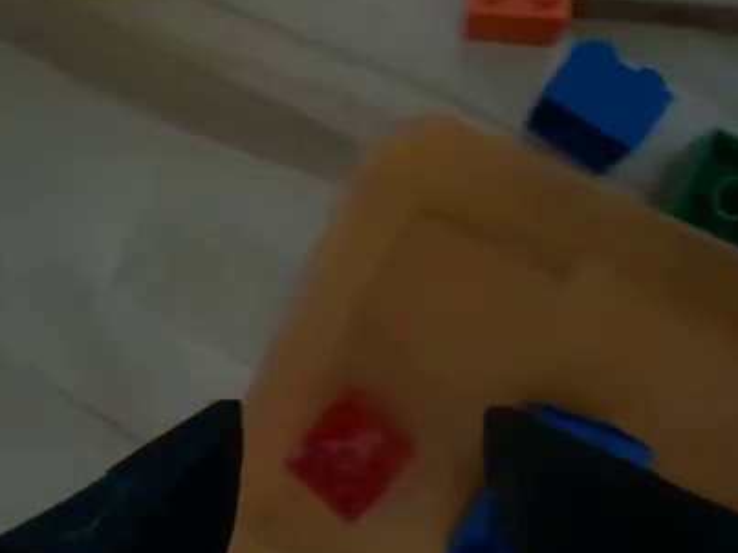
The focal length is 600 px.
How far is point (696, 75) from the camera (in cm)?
19.9
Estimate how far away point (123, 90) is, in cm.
23.5
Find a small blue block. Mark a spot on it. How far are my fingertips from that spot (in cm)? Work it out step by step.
Where the fingertips would meet: pixel (372, 424), depth ≈ 10.9 cm
Small blue block: pixel (607, 99), depth ≈ 17.6 cm
Ahead = object depth − fingertip depth = 17.6 − 10.9 = 6.7 cm
Right of the fingertips ≈ 7.6 cm
Down from the fingertips ≈ -8.5 cm
Total distance = √(ahead² + right² + down²) = √(6.7² + 7.6² + (-8.5)²) = 13.2 cm
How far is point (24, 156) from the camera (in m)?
0.242
